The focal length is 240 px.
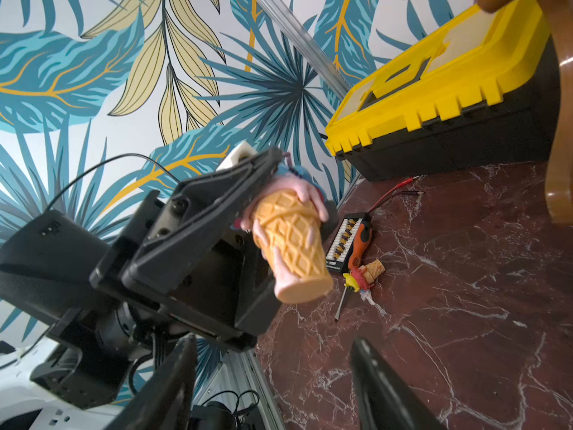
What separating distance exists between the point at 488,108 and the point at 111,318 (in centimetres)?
44.9

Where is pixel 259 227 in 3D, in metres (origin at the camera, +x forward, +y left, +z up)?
(0.101, 0.012, -0.005)

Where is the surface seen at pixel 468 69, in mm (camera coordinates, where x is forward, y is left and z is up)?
(308, -222, 166)

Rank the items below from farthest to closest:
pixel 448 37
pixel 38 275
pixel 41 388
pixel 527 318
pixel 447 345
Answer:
pixel 448 37 > pixel 447 345 > pixel 527 318 > pixel 41 388 > pixel 38 275

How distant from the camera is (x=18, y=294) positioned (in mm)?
140

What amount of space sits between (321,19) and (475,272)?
61.3 centimetres

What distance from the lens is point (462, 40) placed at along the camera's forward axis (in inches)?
13.35

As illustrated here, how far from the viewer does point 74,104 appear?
48.9 cm

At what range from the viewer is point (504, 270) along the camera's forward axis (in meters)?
0.316

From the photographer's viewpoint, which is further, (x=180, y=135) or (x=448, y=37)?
(x=180, y=135)

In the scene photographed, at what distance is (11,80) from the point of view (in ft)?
1.462

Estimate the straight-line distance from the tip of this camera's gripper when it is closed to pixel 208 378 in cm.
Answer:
72.0

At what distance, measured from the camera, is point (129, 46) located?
20.55 inches

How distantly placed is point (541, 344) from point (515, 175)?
0.738 ft

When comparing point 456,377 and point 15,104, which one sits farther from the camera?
point 15,104

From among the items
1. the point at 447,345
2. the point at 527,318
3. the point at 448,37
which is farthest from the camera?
the point at 448,37

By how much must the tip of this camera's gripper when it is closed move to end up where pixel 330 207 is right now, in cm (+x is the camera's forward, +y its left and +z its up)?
(2.0, -2.6, 5.3)

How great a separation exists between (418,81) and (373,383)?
40.2 centimetres

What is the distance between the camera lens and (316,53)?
0.682m

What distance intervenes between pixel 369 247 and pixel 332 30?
513 mm

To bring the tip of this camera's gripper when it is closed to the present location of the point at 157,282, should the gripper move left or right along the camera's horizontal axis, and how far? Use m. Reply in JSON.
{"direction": "left", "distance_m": 0.054}

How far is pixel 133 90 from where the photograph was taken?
0.532 meters

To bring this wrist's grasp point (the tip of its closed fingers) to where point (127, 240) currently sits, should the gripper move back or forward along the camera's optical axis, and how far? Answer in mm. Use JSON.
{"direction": "forward", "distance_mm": 28}

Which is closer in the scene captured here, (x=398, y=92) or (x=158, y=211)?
(x=158, y=211)

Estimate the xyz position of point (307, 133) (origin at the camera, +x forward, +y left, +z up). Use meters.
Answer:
(0.721, -0.060, 0.226)

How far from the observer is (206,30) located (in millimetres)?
585
